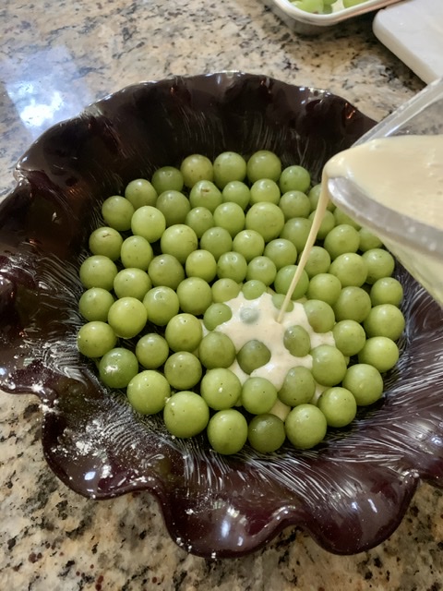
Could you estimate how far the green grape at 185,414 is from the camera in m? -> 0.440
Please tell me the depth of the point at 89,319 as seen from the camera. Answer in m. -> 0.484
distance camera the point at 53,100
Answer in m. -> 0.630
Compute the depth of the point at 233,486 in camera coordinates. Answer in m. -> 0.415
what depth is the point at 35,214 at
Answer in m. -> 0.472
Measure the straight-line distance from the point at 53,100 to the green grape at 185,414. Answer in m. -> 0.307
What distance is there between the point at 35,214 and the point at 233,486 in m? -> 0.192
